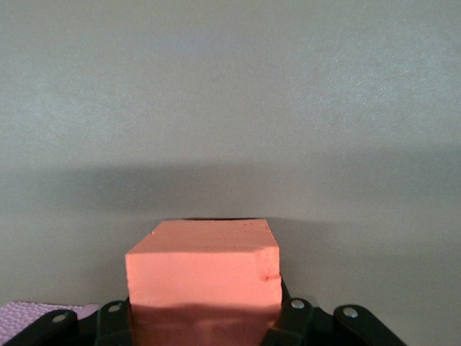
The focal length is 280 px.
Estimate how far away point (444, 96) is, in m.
0.158
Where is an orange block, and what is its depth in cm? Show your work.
Pixel: (205, 280)
Opposite edges: (128, 284), (280, 282)
Size in the image = √((280 - 128)² + (284 - 282)²) = 152 px
Physical size ≈ 6.1 cm
Depth = focal length × physical size / size in the image = 280 × 6.1 / 152 = 11.2 cm
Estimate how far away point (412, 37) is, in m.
0.156
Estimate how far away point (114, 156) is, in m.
0.180
